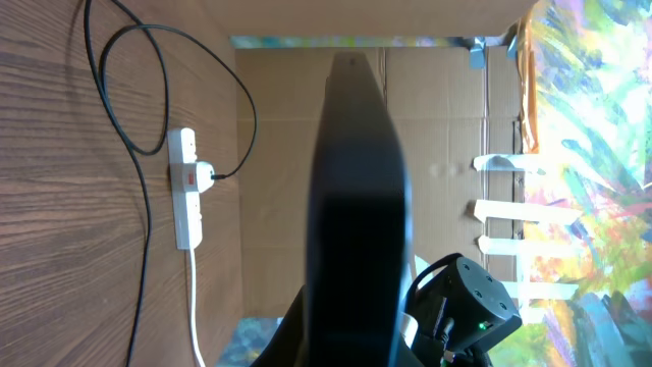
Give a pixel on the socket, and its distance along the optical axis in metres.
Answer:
(184,194), 0.548 metres

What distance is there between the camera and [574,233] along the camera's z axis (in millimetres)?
1018

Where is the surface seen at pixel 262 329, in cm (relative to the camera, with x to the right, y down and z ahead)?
(-20.0, 44.8, 101.7)

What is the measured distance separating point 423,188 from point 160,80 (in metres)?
0.752

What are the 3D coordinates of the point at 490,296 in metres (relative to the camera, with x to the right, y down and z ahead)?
(0.128, 0.088, 0.258)

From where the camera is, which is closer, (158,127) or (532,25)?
(158,127)

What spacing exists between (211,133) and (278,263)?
17.92 inches

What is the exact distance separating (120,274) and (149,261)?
0.068m

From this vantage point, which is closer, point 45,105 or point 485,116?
point 45,105

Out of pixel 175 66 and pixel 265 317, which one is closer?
pixel 175 66

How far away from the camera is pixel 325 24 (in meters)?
0.862

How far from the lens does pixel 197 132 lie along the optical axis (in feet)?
2.155

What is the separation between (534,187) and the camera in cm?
100.3

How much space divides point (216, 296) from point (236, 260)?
0.179 m

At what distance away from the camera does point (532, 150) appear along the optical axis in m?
0.991

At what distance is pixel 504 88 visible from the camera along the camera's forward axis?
0.978m

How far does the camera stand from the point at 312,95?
973 mm

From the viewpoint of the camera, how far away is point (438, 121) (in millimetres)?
982
